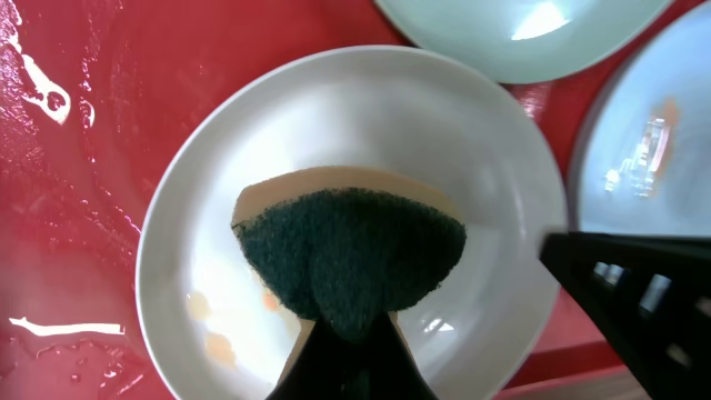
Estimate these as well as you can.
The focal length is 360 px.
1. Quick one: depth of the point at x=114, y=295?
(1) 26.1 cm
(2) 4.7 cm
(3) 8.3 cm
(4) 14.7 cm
(4)
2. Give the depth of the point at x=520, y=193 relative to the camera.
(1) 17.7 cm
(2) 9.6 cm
(1)
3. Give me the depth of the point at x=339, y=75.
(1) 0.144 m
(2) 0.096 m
(1)
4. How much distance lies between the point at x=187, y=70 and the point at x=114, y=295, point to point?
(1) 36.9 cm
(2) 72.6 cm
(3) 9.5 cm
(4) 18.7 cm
(3)
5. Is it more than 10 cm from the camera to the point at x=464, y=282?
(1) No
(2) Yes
(2)
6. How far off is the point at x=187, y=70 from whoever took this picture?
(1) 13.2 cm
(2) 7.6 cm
(1)
